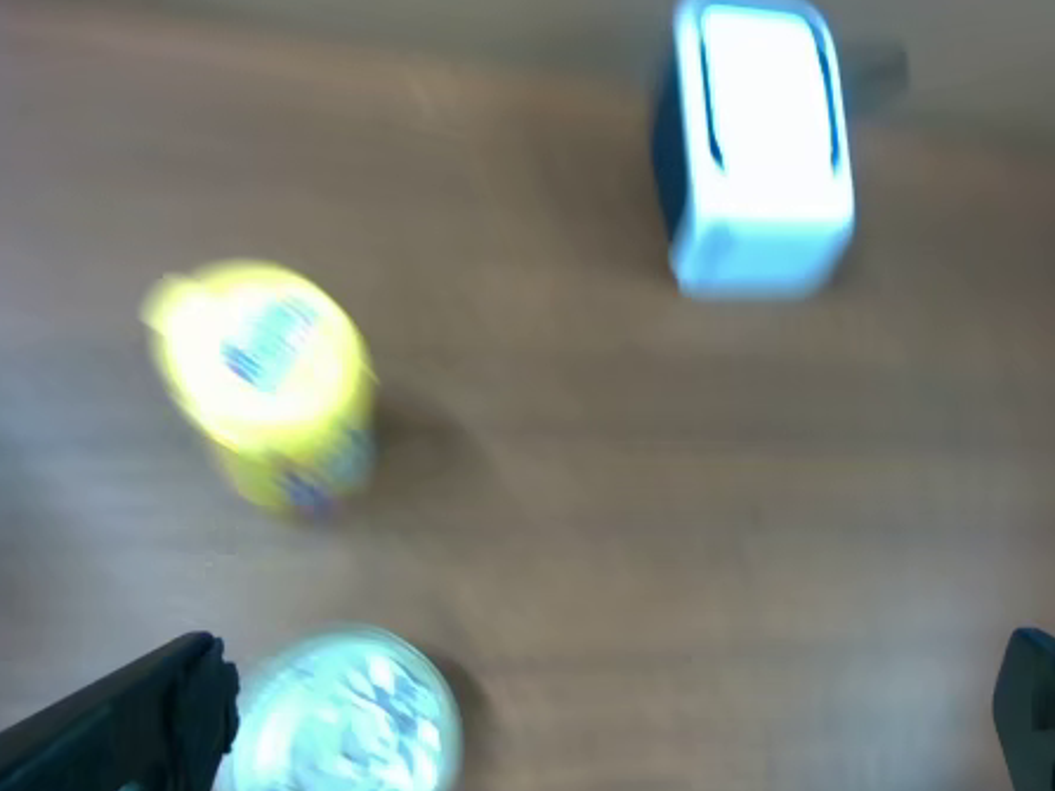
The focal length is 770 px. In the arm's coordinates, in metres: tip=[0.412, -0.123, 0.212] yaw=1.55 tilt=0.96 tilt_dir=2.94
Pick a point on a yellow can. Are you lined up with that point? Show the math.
Yellow can: pixel (263, 355)
Spot straight below the gripper: (468, 758)
Error right in the image ≈ -0.078 m
Error up in the image ≈ 0.104 m
Image right, in the arm's axes = (cos(yaw), sin(yaw)) = (cos(1.55), sin(1.55)) = (0.021, 1.000)
Image up, in the arm's axes = (-sin(yaw), cos(yaw)) = (-1.000, 0.021)
Move = error right * image right + error up * image up = -0.078 * (0.021, 1.000) + 0.104 * (-1.000, 0.021) = (-0.106, -0.076) m
Target = tip + move = (0.412, -0.123) + (-0.106, -0.076) = (0.306, -0.199) m
Distance to move = sqrt((-0.106)^2 + (-0.076)^2) = 0.130 m
Lined up (within 0.02 m)? 0.130 >= 0.02, so no
